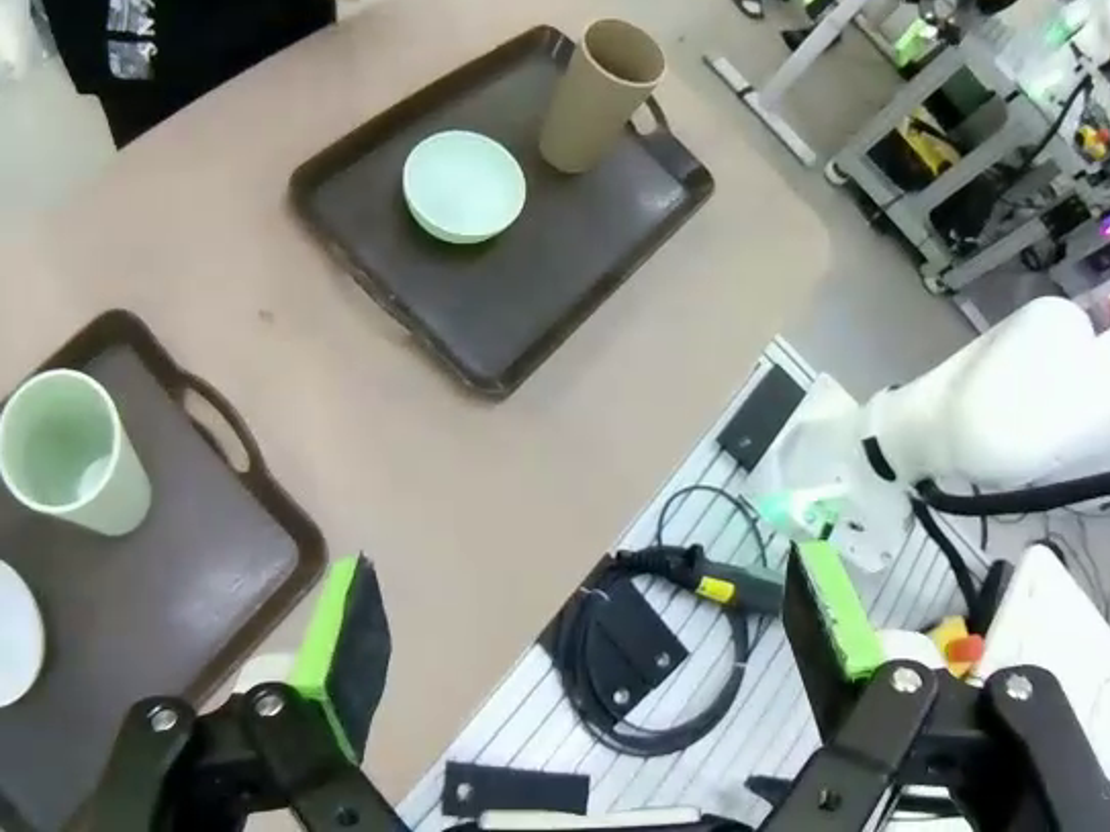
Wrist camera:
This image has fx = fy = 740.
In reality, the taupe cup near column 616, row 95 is 7.4 centimeters wide.
